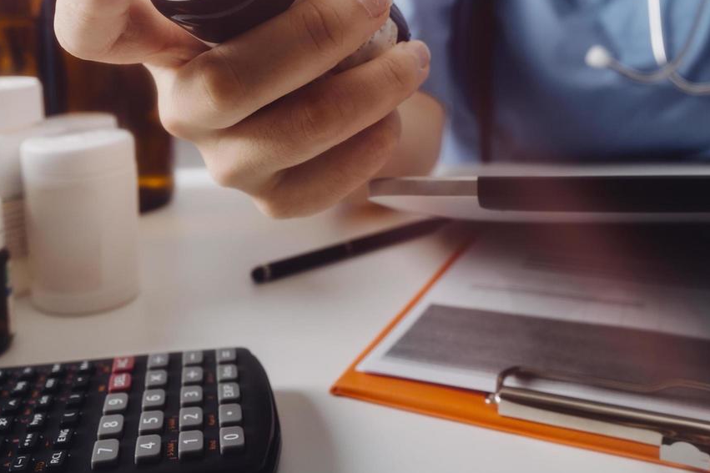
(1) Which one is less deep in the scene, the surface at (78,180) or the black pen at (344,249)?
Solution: the surface at (78,180)
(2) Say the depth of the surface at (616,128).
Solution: about 596 millimeters
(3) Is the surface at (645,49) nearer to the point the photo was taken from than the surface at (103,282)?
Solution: no
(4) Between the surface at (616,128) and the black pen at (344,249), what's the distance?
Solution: about 278 millimeters
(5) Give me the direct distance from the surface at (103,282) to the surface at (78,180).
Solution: about 43 millimeters
